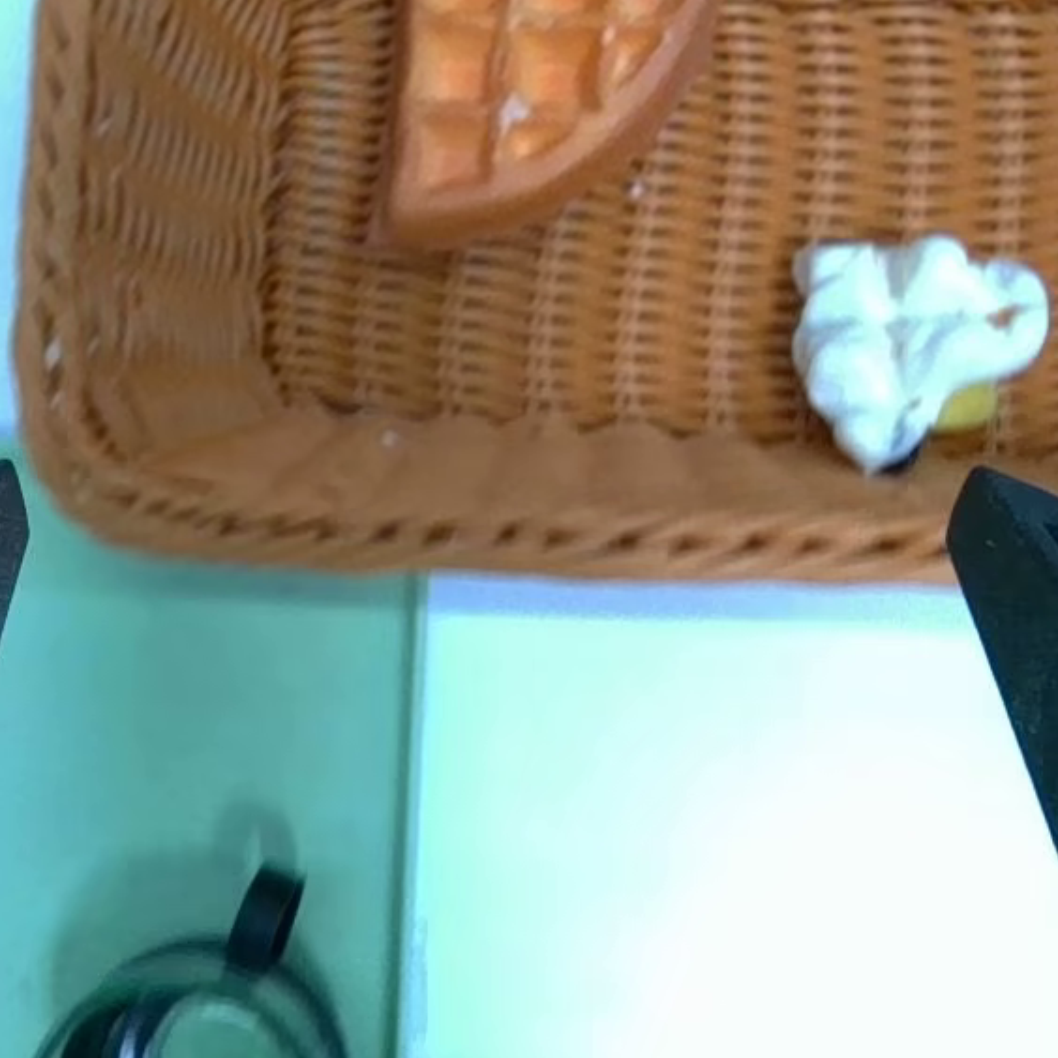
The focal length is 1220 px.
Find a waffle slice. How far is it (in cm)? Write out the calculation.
Location: (537, 68)
Edge pixels: (401, 72), (678, 95)
Size in pixels = sqrt((678 - 401)^2 + (95 - 72)^2) = 278 px
Real size ≈ 6.7 cm
Depth = focal length * real size / size in pixels = 1220 * 6.7 / 278 = 29.4 cm
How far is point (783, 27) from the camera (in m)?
0.323
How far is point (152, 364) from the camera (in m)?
0.292
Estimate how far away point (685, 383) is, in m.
0.322
